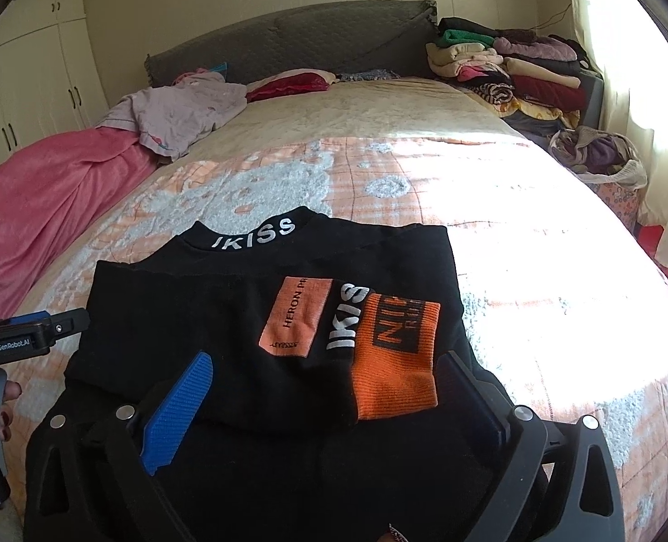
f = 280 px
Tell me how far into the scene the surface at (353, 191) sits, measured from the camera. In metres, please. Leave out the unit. 0.362
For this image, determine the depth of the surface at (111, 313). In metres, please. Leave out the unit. 0.210
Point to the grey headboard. (304, 38)
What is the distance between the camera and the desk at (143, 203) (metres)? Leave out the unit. not in frame
